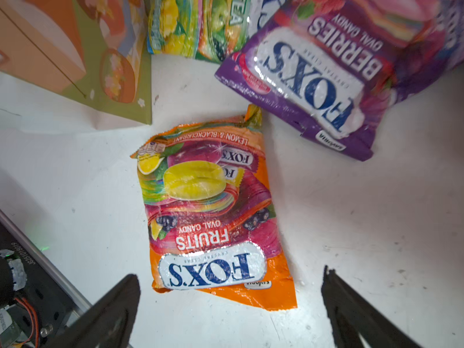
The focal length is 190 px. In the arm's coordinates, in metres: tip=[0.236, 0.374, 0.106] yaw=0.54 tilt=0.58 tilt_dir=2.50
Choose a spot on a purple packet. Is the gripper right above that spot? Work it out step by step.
Purple packet: at (317, 67)
Where the gripper would land: (250, 244)
Offset right in the picture: about 0.049 m
Offset up in the picture: about 0.123 m
Picture right, in the arm's axes = (cos(yaw), sin(yaw)) = (cos(0.54), sin(0.54)) = (0.858, 0.514)
Picture up, in the arm's axes = (-sin(yaw), cos(yaw)) = (-0.514, 0.858)
Move = offset right * picture right + offset up * picture up = 0.049 * (0.858, 0.514) + 0.123 * (-0.514, 0.858) = (-0.021, 0.131) m
Goal = tip + move = (0.236, 0.374) + (-0.021, 0.131) = (0.215, 0.505) m
Length of the move = sqrt((-0.021)^2 + 0.131^2) = 0.133 m
Lined up (within 0.02 m)? 0.133 >= 0.02, so no
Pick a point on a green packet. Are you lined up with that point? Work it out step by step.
Green packet: at (201, 29)
Where the gripper would land: (250, 244)
Offset right in the picture: about -0.043 m
Offset up in the picture: about 0.176 m
Picture right, in the arm's axes = (cos(yaw), sin(yaw)) = (cos(0.54), sin(0.54)) = (0.858, 0.514)
Picture up, in the arm's axes = (-sin(yaw), cos(yaw)) = (-0.514, 0.858)
Move = offset right * picture right + offset up * picture up = -0.043 * (0.858, 0.514) + 0.176 * (-0.514, 0.858) = (-0.127, 0.129) m
Goal = tip + move = (0.236, 0.374) + (-0.127, 0.129) = (0.109, 0.503) m
Length of the move = sqrt((-0.127)^2 + 0.129^2) = 0.181 m
Lined up (within 0.02 m)? 0.181 >= 0.02, so no
